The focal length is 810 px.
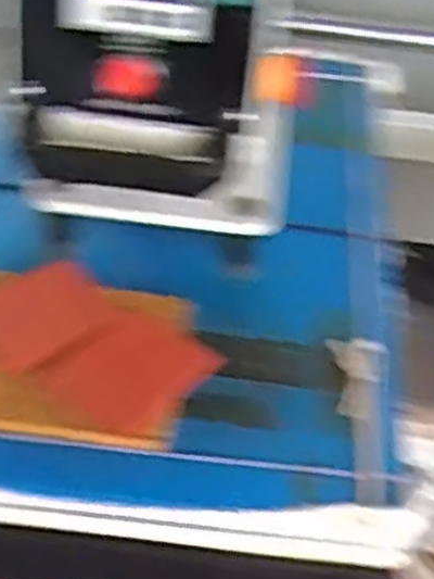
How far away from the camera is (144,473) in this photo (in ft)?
1.775

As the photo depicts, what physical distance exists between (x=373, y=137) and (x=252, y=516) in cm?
59.1

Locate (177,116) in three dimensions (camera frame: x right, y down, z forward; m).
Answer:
(-0.024, -0.107, 0.498)

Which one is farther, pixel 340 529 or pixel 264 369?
pixel 264 369

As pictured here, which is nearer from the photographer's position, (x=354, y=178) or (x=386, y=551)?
(x=386, y=551)

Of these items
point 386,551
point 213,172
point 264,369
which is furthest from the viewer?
point 264,369

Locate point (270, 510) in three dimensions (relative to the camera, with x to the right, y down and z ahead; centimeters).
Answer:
(3.6, 14.6, 53.4)

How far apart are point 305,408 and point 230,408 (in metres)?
0.056

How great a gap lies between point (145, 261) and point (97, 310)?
0.280ft

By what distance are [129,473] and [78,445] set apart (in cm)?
4.1

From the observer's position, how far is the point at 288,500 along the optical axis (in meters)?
0.535

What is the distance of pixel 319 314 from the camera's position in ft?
2.447

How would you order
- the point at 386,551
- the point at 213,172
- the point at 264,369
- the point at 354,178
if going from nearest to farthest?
the point at 213,172, the point at 386,551, the point at 264,369, the point at 354,178

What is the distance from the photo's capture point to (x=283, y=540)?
552 millimetres

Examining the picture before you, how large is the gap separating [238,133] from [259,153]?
19 millimetres

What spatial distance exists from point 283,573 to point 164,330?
19.6cm

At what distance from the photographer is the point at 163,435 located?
55.7 centimetres

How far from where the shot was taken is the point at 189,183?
486 mm

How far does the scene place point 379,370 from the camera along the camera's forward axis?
24.31 inches

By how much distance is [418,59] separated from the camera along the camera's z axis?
115.5cm

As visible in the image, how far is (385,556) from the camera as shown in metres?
0.554

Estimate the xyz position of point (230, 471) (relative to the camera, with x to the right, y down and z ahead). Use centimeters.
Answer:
(0.9, 12.2, 54.1)

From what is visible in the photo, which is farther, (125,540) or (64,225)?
(64,225)
